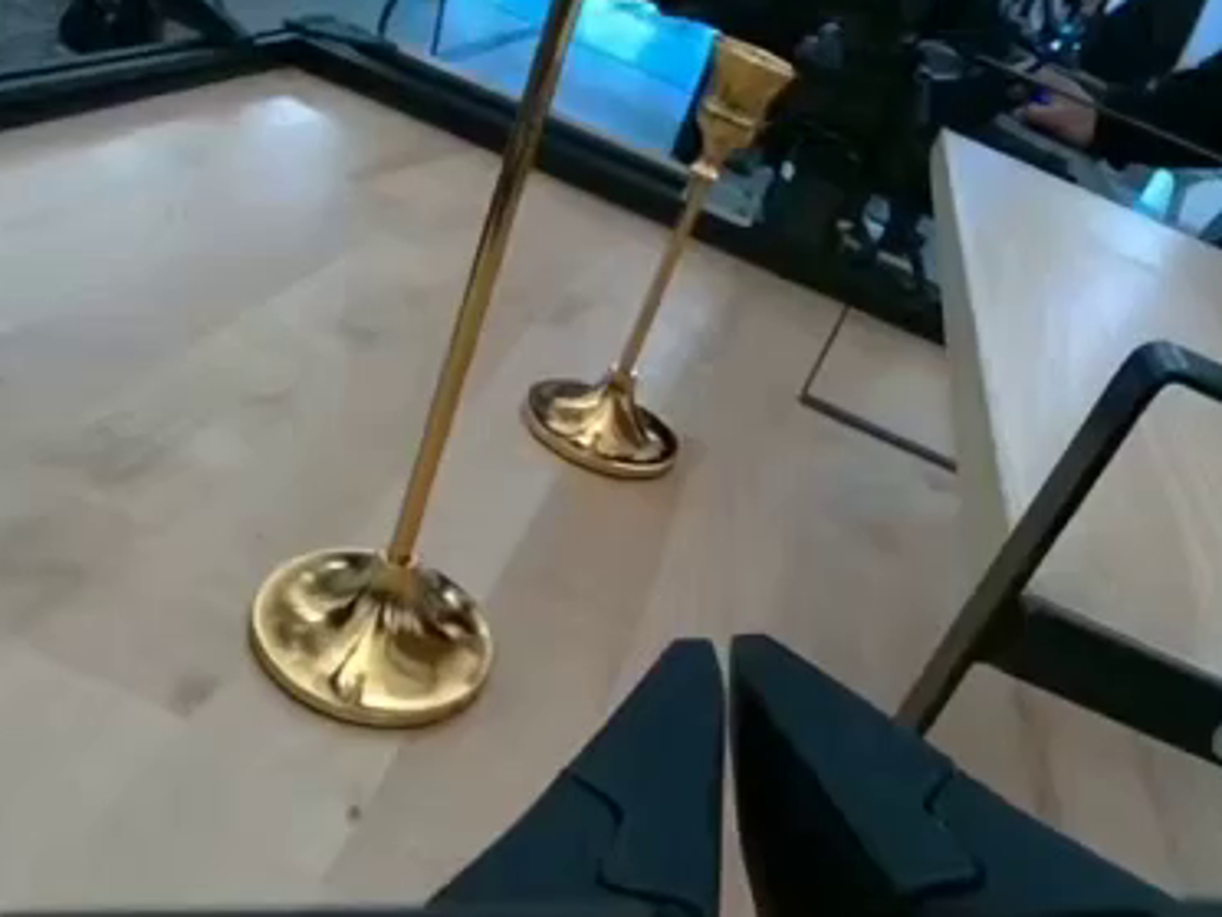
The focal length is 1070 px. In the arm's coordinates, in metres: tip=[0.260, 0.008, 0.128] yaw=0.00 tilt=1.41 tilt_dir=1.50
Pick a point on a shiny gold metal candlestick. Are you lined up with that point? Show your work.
Shiny gold metal candlestick: pixel (589, 422)
Going straight down, the gripper lands: below the image
Offset right in the image: about 0.022 m
Offset up in the image: about 0.295 m
Image right, in the arm's axes = (cos(yaw), sin(yaw)) = (cos(0.00), sin(0.00)) = (1.000, 0.000)
Image up, in the arm's axes = (-sin(yaw), cos(yaw)) = (0.000, 1.000)
Move = offset right * image right + offset up * image up = 0.022 * (1.000, 0.000) + 0.295 * (0.000, 1.000) = (0.022, 0.295) m
New position = tip + move = (0.260, 0.008) + (0.022, 0.295) = (0.282, 0.303) m
Length of the move = sqrt(0.022^2 + 0.295^2) = 0.296 m
Lined up (within 0.02 m)? 0.296 >= 0.02, so no
